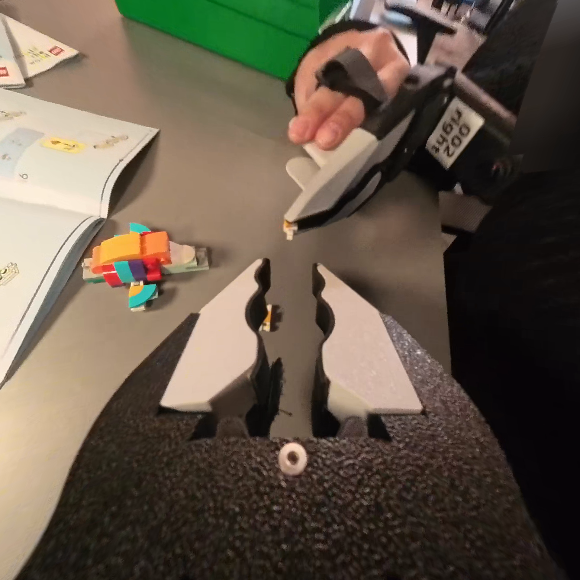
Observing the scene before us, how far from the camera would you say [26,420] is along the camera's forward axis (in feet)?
0.429

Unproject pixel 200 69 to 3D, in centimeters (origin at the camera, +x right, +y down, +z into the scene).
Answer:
(-11.6, -28.5, 31.5)

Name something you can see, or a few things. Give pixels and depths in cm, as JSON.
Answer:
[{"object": "colourful model", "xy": [141, 263], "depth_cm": 15.8}, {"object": "grey table", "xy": [204, 131], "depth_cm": 26.2}, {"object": "green box", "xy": [226, 31], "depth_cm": 30.9}, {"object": "open instruction booklet", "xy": [62, 175], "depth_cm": 19.0}]

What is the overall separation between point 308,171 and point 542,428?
0.761 ft

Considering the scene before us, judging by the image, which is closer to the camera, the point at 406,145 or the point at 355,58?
the point at 355,58

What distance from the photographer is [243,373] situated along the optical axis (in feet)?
0.234

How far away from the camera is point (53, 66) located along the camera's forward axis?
0.856 ft

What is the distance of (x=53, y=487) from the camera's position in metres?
0.122

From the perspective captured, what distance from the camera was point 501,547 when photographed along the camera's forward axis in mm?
39

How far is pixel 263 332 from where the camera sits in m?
0.177

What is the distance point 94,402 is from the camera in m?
0.140

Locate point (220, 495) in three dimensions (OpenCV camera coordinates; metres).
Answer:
(-0.013, 0.038, 0.045)

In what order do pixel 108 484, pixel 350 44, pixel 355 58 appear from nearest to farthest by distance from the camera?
pixel 108 484, pixel 355 58, pixel 350 44

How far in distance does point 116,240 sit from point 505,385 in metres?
0.289

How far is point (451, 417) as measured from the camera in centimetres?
6.1

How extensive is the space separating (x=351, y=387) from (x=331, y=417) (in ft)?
0.356

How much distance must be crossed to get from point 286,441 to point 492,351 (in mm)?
209

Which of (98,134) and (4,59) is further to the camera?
(4,59)
